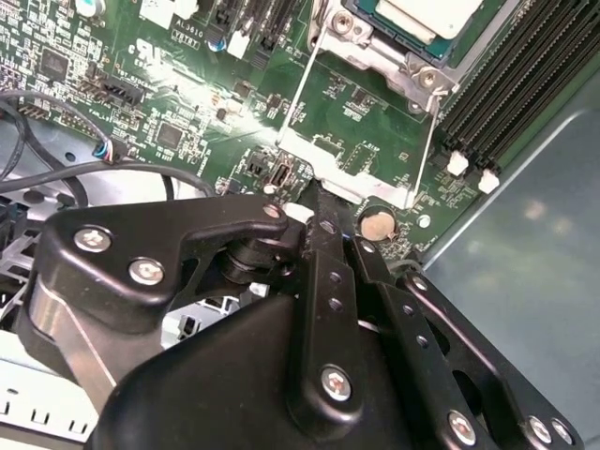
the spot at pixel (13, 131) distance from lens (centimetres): 19
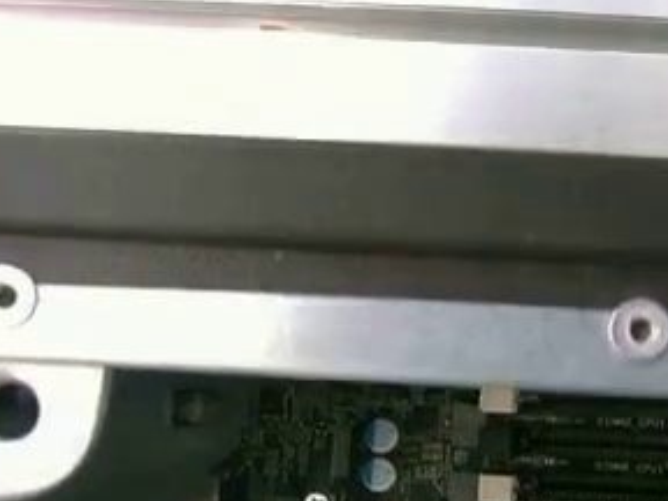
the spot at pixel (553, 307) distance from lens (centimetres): 7
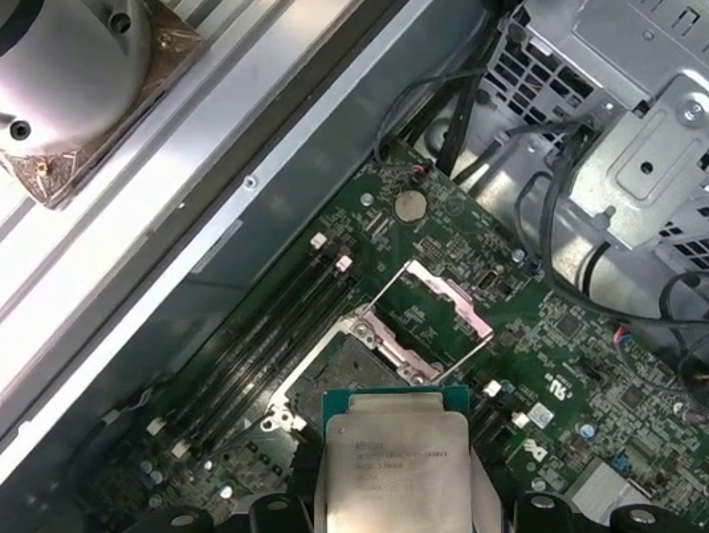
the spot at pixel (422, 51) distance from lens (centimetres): 26
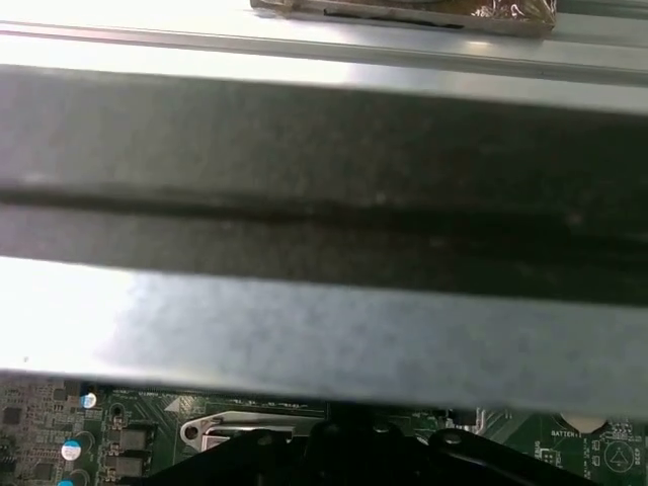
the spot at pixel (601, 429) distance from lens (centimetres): 16
